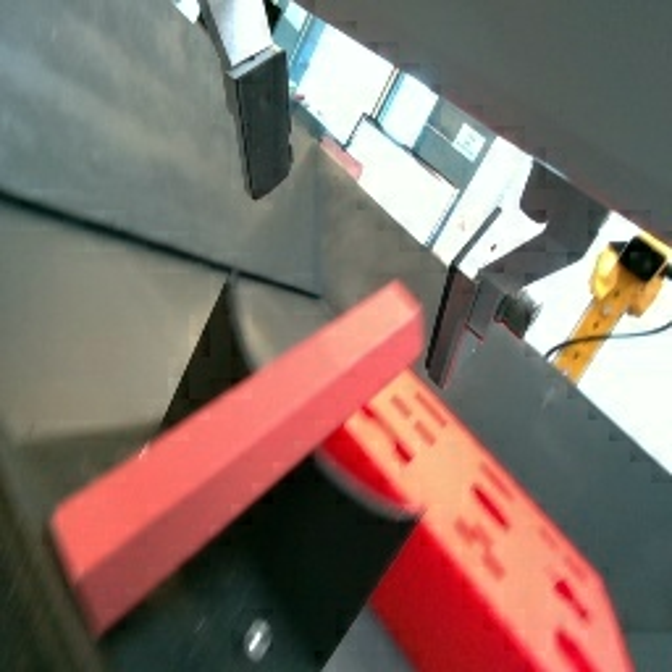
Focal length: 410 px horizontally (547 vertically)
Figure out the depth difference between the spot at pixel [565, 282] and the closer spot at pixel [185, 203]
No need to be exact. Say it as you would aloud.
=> one hundred fifty-two centimetres
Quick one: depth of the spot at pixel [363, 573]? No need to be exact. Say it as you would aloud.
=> sixteen centimetres
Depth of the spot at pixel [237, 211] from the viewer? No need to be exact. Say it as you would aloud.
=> forty-eight centimetres
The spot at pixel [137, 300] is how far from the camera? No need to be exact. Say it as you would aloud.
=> twenty-nine centimetres
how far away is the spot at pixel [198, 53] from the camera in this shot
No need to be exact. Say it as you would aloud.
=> forty-five centimetres
